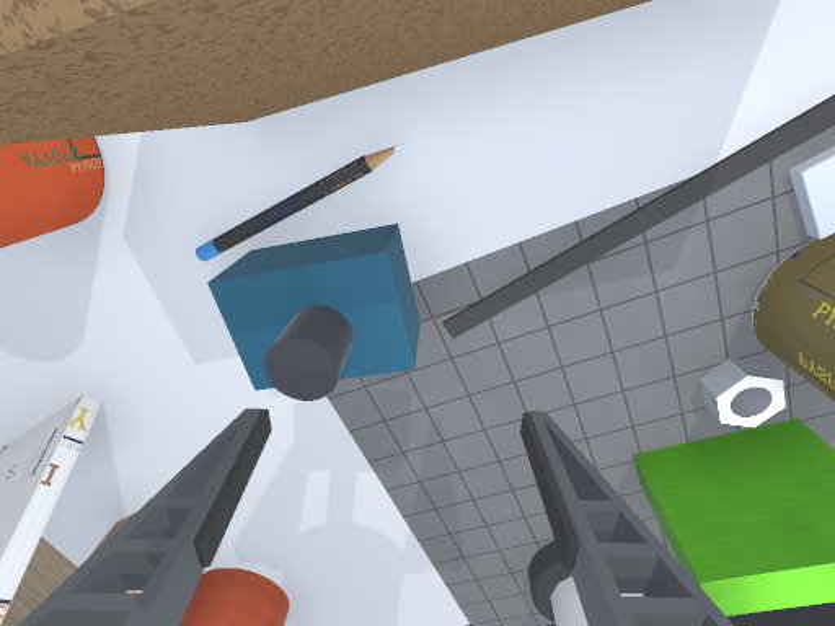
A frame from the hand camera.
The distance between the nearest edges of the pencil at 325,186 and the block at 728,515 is 0.234 meters.
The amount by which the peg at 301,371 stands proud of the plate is 0.030 meters.
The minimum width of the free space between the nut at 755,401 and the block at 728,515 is 0.019 meters.
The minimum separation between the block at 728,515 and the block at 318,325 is 0.163 meters.
